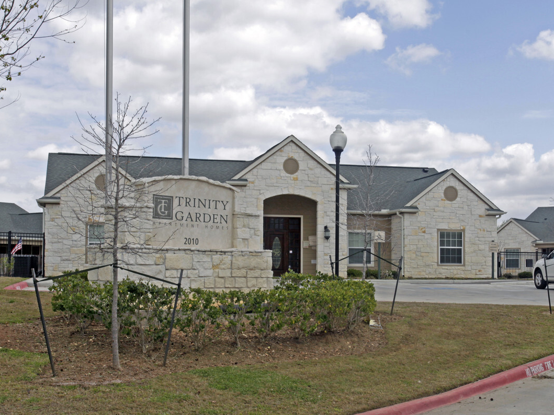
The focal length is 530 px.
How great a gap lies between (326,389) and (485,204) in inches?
928

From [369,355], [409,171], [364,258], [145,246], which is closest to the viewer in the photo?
[369,355]

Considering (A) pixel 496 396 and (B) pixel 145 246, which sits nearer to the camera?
(A) pixel 496 396

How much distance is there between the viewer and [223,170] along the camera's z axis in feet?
88.6

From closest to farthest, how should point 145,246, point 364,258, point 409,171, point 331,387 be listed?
point 331,387 < point 145,246 < point 364,258 < point 409,171

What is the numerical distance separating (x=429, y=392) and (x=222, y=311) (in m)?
3.11

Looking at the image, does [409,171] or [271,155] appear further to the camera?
[409,171]

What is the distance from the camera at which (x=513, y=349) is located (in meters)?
8.73

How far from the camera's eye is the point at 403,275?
26.2 meters

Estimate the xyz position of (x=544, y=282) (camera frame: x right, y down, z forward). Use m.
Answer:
(9.97, 2.79, 20.17)

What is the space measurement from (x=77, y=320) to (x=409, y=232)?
67.6 feet

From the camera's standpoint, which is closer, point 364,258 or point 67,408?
point 67,408

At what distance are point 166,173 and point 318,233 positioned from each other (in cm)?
800

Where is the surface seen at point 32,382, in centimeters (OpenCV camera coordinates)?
(-271, 194, 587)

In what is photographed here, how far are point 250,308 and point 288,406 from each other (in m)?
2.53

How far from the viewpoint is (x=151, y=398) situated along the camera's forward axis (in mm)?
5547

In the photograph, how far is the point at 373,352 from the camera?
8.19m

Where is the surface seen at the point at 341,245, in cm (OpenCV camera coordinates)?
(309, 185, 2584)

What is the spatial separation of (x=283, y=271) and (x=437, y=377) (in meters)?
18.5

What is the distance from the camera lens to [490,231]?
2752 cm

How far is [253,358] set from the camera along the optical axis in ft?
24.3

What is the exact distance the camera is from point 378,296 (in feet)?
51.5

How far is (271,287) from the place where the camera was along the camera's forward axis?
11868 millimetres
